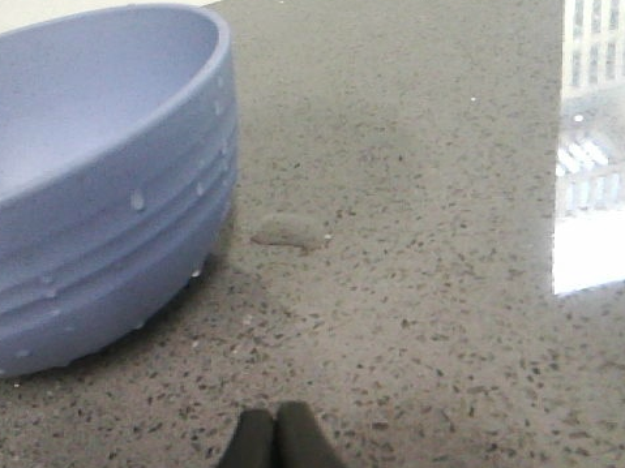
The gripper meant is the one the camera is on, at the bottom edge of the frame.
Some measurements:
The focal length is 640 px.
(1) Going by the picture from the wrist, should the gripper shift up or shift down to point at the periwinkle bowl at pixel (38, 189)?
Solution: Up
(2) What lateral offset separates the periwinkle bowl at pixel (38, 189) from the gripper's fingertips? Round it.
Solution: Left: 2 inches
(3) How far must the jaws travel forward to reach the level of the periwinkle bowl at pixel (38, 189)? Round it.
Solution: 1 inch
